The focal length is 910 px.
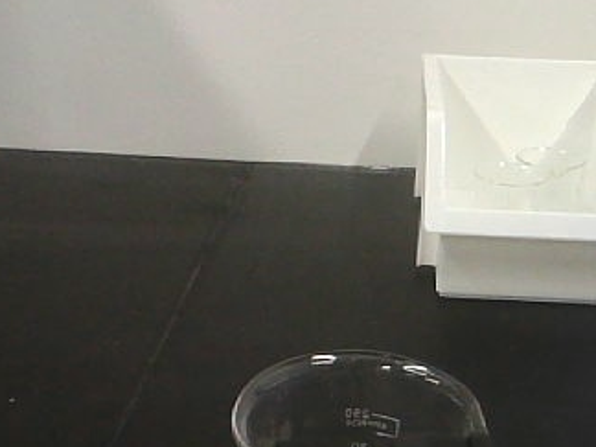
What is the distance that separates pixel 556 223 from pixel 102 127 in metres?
0.458

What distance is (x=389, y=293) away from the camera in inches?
22.47

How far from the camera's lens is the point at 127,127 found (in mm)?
826

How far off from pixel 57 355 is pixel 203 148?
13.94 inches

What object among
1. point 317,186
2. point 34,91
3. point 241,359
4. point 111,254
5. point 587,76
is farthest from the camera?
point 34,91

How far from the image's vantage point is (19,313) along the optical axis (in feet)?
1.805

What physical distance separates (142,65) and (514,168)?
0.330 meters

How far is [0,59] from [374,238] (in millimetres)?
379

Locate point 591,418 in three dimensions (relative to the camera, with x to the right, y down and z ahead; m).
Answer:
(0.146, 0.097, 0.437)

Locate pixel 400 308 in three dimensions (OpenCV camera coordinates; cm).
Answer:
(6.3, 5.2, 55.1)

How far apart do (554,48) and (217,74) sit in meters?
0.287

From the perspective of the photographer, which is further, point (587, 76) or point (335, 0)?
point (335, 0)

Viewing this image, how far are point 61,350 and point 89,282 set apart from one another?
8.6cm

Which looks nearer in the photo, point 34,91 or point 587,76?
point 587,76

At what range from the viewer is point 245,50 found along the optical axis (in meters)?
0.788

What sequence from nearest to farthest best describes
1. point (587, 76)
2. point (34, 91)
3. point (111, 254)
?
point (111, 254), point (587, 76), point (34, 91)

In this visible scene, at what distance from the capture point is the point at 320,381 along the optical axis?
0.328 metres

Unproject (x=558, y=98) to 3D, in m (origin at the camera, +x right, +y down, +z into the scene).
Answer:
(0.205, -0.099, 0.707)

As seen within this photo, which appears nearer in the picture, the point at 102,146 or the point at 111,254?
the point at 111,254

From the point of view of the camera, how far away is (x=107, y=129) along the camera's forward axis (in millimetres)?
829

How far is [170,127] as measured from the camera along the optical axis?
0.822m

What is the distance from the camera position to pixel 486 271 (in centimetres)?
54.8

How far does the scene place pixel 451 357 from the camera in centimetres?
49.4
